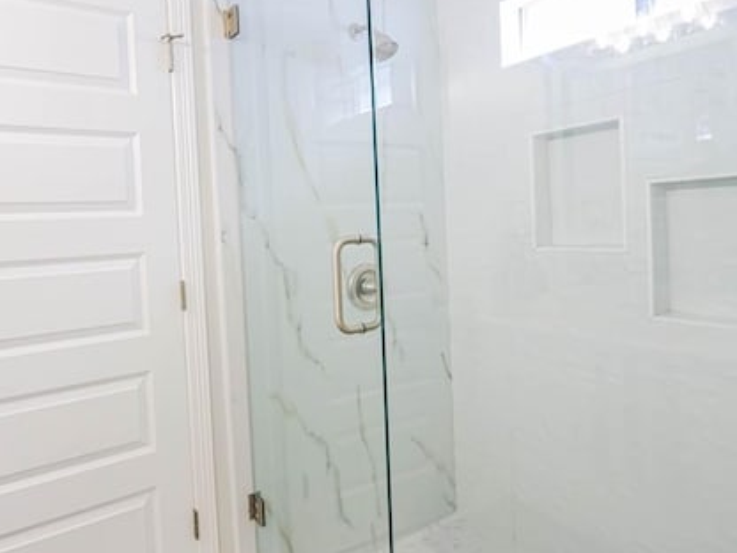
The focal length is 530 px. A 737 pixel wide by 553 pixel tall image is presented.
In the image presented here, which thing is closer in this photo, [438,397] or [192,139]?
[192,139]

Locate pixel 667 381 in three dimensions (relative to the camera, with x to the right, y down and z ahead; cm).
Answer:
(83, 29, 162)

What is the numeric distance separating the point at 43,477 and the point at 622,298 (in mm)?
1800

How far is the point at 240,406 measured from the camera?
6.00ft

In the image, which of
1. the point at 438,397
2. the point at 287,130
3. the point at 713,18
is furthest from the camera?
the point at 438,397

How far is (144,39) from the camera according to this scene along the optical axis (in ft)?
5.08

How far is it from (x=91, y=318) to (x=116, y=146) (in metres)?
0.53

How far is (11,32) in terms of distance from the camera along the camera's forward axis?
1330mm

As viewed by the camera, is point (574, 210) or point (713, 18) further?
point (574, 210)

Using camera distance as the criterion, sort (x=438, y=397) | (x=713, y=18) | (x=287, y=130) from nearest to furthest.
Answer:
(x=713, y=18)
(x=287, y=130)
(x=438, y=397)

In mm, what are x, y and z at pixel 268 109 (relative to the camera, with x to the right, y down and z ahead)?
(-344, -570, 1743)

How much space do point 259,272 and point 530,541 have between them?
136 cm

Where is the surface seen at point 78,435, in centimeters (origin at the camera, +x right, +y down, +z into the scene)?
(-87, 47, 152)

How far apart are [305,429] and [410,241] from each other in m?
0.76

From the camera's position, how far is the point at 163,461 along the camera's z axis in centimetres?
169

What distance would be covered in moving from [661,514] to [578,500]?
26 centimetres

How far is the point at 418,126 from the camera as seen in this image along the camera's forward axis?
6.54 feet

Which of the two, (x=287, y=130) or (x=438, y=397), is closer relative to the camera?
(x=287, y=130)

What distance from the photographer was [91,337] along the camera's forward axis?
1527 millimetres

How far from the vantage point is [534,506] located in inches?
78.4

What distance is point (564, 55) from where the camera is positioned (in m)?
1.76

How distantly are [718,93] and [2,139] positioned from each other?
6.23 ft

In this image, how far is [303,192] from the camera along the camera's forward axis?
1.70 meters
